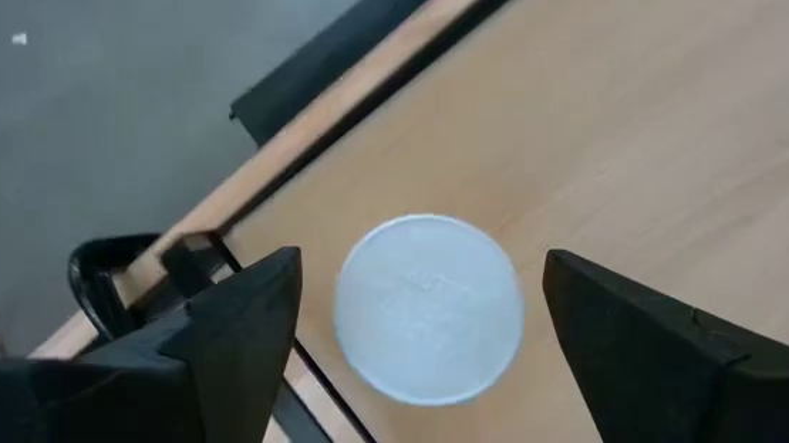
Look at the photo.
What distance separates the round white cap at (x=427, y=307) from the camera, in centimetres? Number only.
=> 10.6
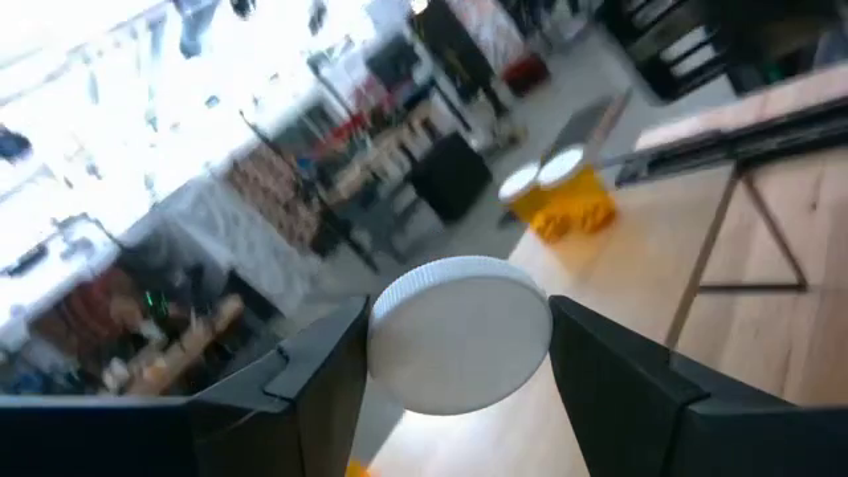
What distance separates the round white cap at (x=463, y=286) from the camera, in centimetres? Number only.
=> 9.2
